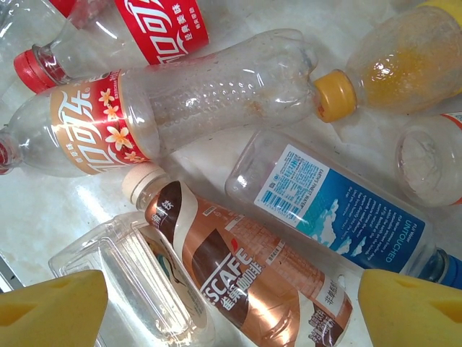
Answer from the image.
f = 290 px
Prompt: Is a rightward sweep from the image centre the one that risks meeting the orange bottle @ 403,58?
A: yes
B: no
Response: A

Prompt: Which side edge of the image, left or right, would the red flowered label @ 114,124 reach if pushed sideways along the longest route out?
A: right
B: left
Response: A

Prompt: In the camera's view, shifting the gripper which way, right or left, would narrow the sideways gap to the blue-labelled bottle @ 340,210?
A: right
B: left
Response: A

Prompt: To shift the view from the orange bottle @ 403,58 toward the brown coffee bottle @ 245,282, should the camera pan left or right?
A: right
B: left
Response: B

Prompt: In this photo, which edge of the brown coffee bottle @ 245,282 faces toward the blue-labelled bottle @ 340,210: right or left?
A: right
B: left
Response: A

Prompt: Suppose the picture is shown in a mirror. Does the red flowered label @ 114,124 then appear on the right?
A: no
B: yes
Response: B

